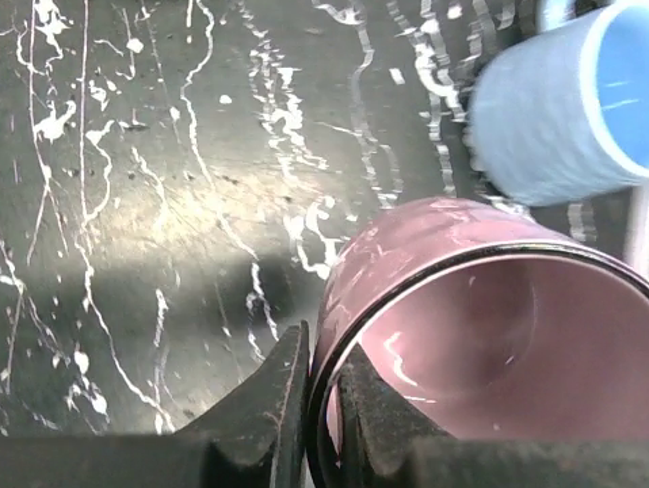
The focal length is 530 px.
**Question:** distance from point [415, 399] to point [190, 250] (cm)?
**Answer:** 13.8 cm

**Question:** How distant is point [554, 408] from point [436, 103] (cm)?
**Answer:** 20.9 cm

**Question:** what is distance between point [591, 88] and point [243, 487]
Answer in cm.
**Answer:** 26.4 cm

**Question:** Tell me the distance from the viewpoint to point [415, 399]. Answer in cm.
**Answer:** 18.7 cm

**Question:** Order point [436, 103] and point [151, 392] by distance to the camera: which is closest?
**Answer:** Point [151, 392]

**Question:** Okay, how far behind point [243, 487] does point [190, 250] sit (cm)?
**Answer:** 21.8 cm

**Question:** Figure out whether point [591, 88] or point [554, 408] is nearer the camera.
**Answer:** Point [554, 408]

